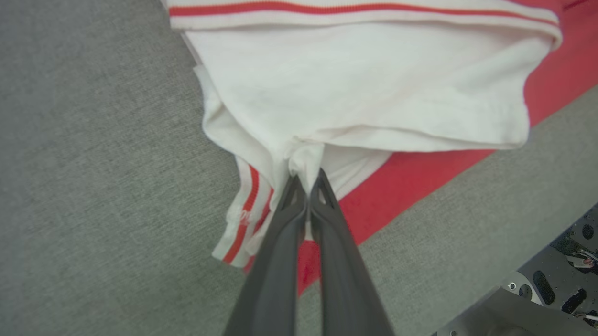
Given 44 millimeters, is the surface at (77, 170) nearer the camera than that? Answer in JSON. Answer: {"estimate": false}
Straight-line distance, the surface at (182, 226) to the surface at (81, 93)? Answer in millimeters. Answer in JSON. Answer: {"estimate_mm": 82}
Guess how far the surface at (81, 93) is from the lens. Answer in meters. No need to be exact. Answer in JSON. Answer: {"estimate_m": 0.11}
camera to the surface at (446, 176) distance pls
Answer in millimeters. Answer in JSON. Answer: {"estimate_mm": 127}
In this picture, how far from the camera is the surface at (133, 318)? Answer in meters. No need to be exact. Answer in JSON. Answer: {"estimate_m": 0.11}
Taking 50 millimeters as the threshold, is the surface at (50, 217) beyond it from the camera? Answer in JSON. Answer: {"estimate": true}
